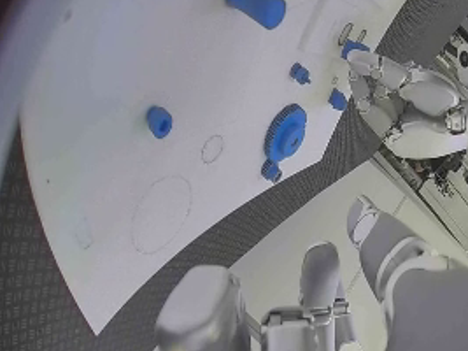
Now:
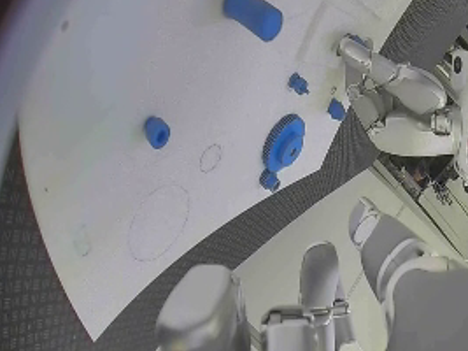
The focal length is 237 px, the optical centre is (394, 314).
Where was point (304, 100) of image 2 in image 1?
[305, 90]
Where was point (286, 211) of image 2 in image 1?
[288, 202]
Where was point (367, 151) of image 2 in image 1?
[368, 143]
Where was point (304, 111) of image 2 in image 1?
[305, 101]
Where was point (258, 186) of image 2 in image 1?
[260, 178]
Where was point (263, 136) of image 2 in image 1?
[265, 126]
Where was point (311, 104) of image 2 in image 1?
[312, 94]
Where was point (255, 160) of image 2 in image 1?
[256, 151]
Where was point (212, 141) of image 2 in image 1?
[215, 131]
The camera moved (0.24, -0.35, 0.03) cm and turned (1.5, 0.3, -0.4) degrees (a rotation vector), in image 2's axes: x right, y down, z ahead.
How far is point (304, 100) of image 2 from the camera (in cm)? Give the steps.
Match in image 1: (305, 90)
Lens distortion: too large to triangulate
Estimated depth ≈ 22.1 cm
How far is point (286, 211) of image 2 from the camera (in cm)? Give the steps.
Match in image 1: (288, 202)
Lens distortion: too large to triangulate
Estimated depth ≈ 41.0 cm
